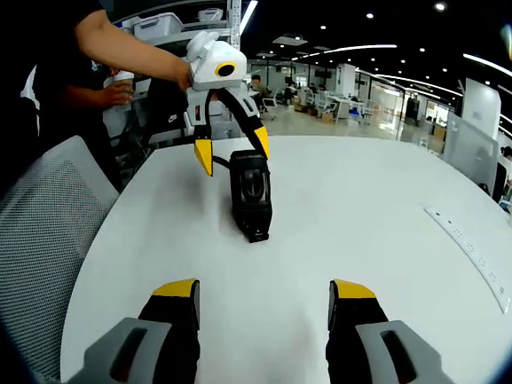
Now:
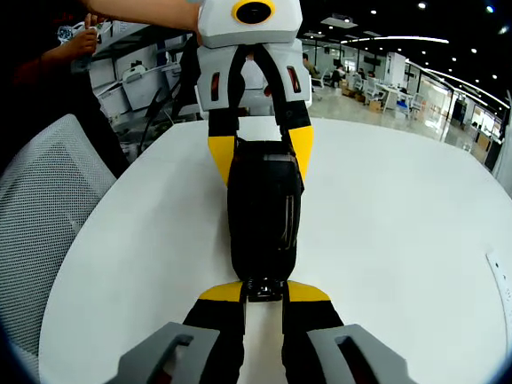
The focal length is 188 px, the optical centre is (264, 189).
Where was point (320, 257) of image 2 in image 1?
[284, 216]
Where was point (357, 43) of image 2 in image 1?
[307, 59]
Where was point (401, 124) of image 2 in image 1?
[355, 131]
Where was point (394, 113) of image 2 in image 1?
[347, 122]
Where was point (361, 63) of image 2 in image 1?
[312, 78]
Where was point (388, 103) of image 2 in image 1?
[340, 113]
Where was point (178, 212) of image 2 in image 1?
[183, 205]
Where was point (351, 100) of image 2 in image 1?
[304, 115]
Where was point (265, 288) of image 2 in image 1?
[254, 228]
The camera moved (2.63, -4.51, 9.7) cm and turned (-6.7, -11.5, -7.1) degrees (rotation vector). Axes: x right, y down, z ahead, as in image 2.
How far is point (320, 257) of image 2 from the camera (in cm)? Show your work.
In image 1: (284, 216)
Lens distortion: too large to triangulate
Depth by eye ≈ 14.9 cm
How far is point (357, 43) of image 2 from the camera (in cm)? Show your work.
In image 1: (307, 59)
Lens distortion: too large to triangulate
Depth by eye ≈ 394.3 cm
